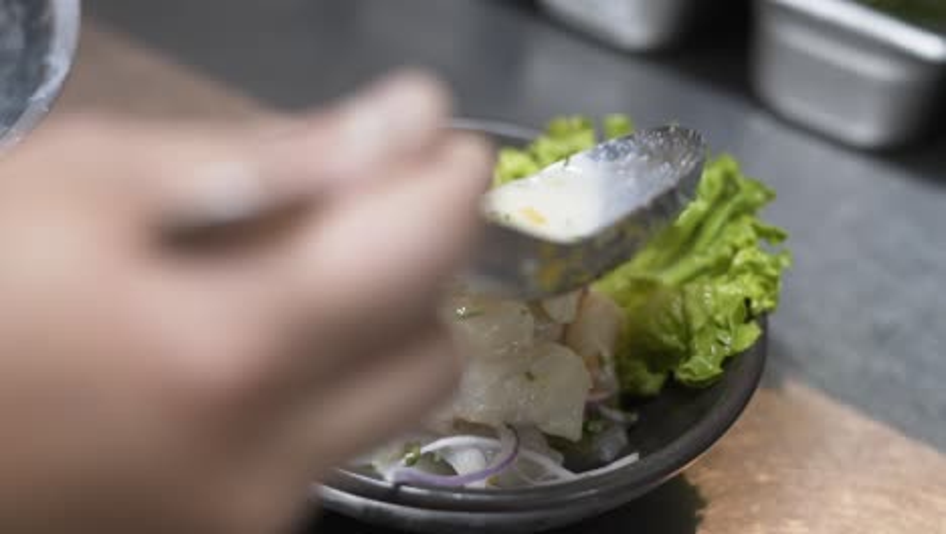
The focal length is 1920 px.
Which is at a greater distance from the camera, the curly lettuce located at (x=682, y=268) or the metal spoon located at (x=603, y=207)? Reply in plain English. Answer: The curly lettuce is further away.
What's the depth to the white fish piece located at (x=526, y=391)? Reply in plain English. Answer: 585 mm from the camera.
Does the spot at (x=314, y=270) appear closer to the camera than the spot at (x=690, y=365) in this picture? Reply YES or NO. Answer: YES
Depth reading at the spot at (x=847, y=389)? Reply in plain English. Answer: The spot at (x=847, y=389) sits about 696 mm away.
How far is the spot at (x=661, y=399) from me, looking through this camera? Reply in plain English. Answer: I'd say 609 mm.
